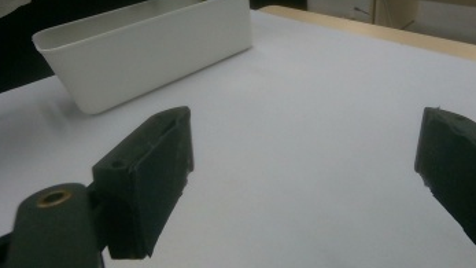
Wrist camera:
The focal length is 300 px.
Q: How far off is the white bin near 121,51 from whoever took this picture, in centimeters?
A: Close to 35.5 centimeters.
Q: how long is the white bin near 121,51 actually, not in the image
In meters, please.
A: That's around 0.257 meters.
